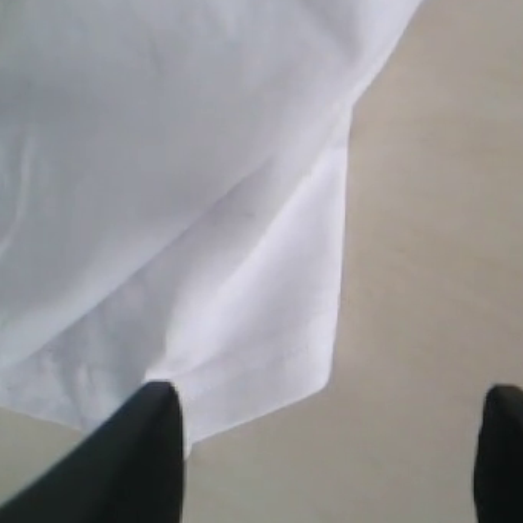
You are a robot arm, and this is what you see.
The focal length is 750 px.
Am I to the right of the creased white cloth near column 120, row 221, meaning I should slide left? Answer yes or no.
Yes.
